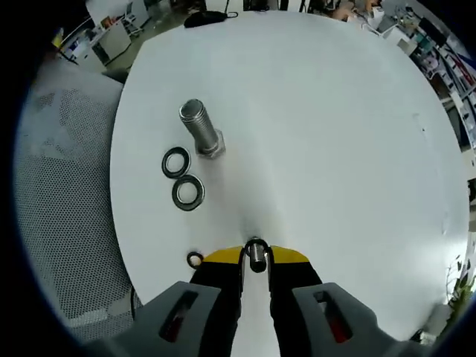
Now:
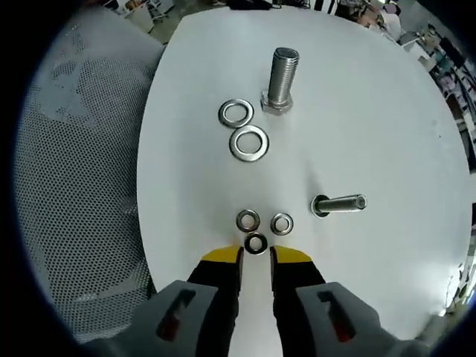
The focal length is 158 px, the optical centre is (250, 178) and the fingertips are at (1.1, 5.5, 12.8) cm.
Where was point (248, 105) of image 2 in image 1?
[185, 153]
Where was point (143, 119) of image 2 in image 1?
[110, 164]
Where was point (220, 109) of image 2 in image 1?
[163, 160]
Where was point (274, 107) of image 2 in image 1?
[205, 153]
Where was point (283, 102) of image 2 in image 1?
[212, 147]
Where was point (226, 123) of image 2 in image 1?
[168, 174]
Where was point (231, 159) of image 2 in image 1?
[175, 208]
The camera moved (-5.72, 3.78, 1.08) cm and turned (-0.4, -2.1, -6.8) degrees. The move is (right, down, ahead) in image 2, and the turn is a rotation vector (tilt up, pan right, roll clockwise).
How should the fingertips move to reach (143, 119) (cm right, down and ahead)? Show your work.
Match in image 1: (110, 164)
Lens distortion: too large to triangulate
Depth by eye ≈ 15.0 cm
Right of the camera ≈ -13.2 cm
Down from the camera ≈ -7.2 cm
Offset = (right, down, depth) − fingertips = (-13.2, -7.2, 15.0) − (1.1, 5.5, 12.8) = (-14.3, -12.7, 2.2) cm
Would the fingertips close on that exact spot? no
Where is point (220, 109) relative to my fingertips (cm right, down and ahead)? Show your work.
Match in image 1: (163, 160)
Lens distortion: too large to triangulate
Depth by eye ≈ 14.7 cm
Right of the camera ≈ -3.1 cm
Down from the camera ≈ -6.9 cm
Offset = (right, down, depth) − fingertips = (-3.1, -6.9, 14.7) − (1.1, 5.5, 12.8) = (-4.2, -12.4, 1.9) cm
Would the fingertips close on that exact spot? no
